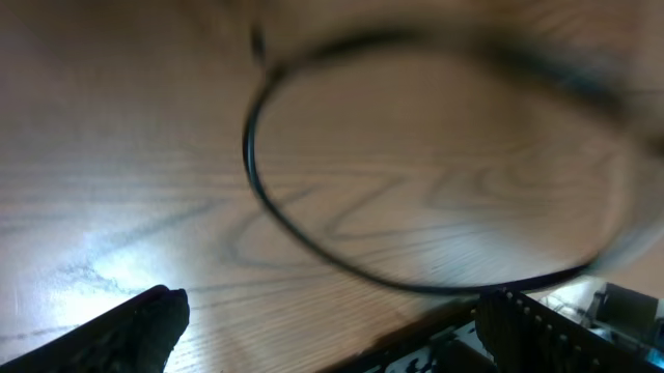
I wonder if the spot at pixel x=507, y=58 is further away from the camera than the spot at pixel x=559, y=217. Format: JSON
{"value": false}

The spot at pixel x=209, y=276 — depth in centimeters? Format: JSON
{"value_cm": 26.7}

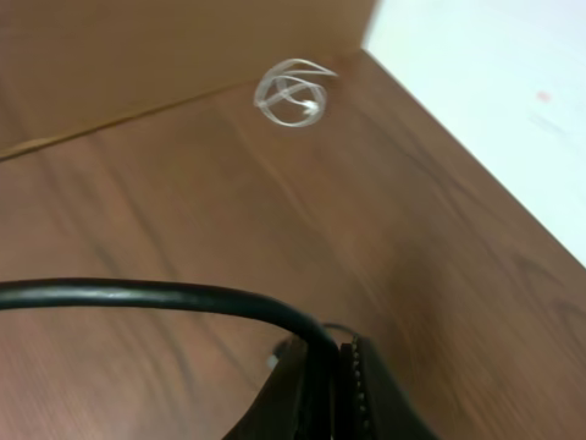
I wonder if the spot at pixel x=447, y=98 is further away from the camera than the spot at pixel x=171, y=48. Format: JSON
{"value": true}

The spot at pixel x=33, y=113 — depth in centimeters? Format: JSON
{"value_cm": 53.2}

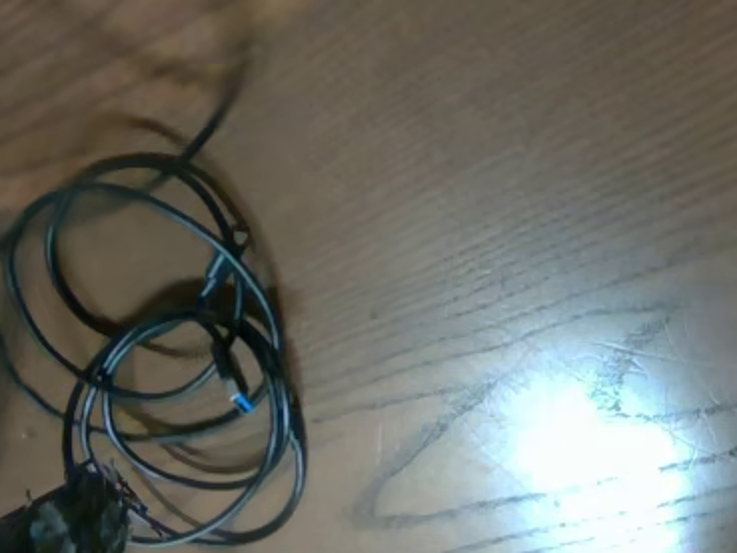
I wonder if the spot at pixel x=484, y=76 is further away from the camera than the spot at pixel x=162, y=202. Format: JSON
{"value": false}

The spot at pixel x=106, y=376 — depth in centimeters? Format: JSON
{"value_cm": 36.3}

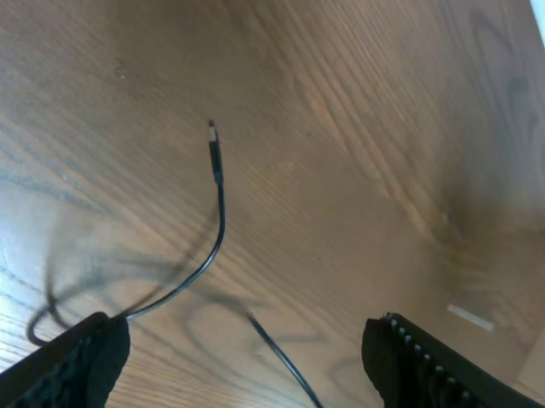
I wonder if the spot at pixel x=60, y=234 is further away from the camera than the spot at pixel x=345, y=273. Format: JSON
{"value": false}

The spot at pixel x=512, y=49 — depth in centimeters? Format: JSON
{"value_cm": 52.1}

